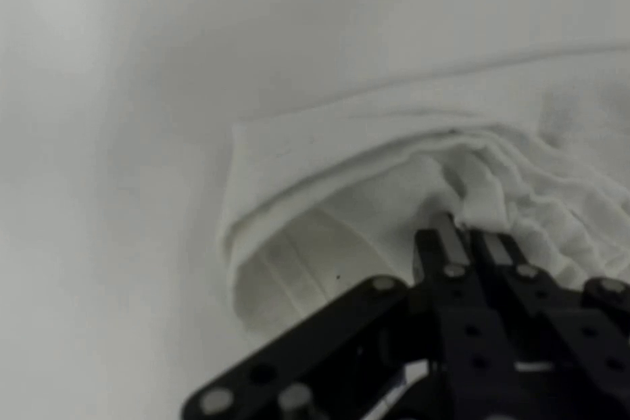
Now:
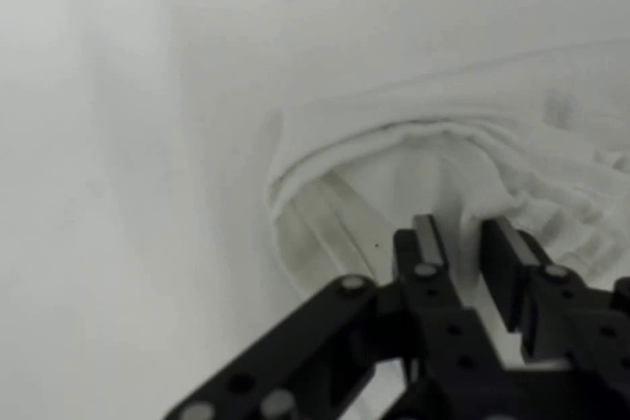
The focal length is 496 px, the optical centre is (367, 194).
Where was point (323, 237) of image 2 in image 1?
moved
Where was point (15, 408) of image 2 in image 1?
out of view
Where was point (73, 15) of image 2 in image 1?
out of view
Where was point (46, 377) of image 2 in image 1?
out of view
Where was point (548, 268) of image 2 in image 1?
on the gripper
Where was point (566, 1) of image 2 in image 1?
out of view
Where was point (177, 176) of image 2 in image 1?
out of view
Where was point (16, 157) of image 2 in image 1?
out of view
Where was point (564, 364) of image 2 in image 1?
on the gripper
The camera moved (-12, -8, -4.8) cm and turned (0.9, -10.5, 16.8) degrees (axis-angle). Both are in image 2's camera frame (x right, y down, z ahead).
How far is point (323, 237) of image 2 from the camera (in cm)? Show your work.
Same point in image 1: it moved, so can't triangulate
Estimated depth ≈ 19.9 cm
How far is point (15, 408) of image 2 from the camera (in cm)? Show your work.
Same point in image 1: out of view, so can't triangulate
Estimated depth ≈ 30.1 cm
